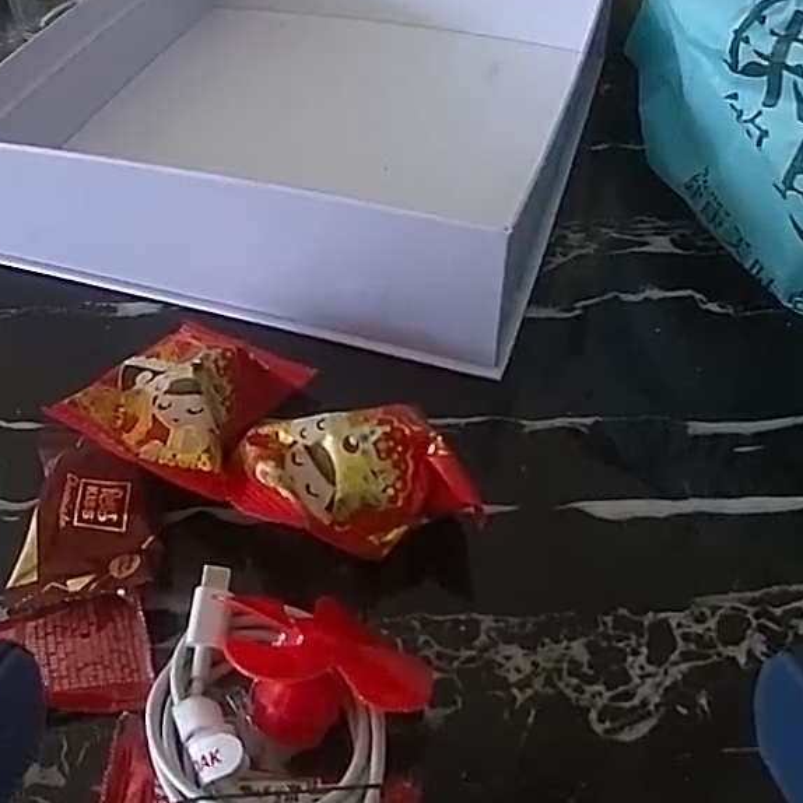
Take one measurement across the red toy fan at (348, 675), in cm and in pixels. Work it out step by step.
Real span ≈ 4.4 cm
Endpoints: (238, 672), (433, 678)
Span in the image = sqrt((433 - 238)^2 + (678 - 672)^2) = 195 px
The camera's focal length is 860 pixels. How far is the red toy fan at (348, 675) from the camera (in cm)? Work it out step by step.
Depth = focal length * real span / span in the image = 860 * 4.4 / 195 = 19.4 cm
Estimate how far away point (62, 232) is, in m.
0.29
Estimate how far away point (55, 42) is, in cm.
33.4
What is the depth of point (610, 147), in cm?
35.5
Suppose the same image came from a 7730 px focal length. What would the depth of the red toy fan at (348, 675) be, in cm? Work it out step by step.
Depth = focal length * real span / span in the image = 7730 * 4.4 / 195 = 174.4 cm
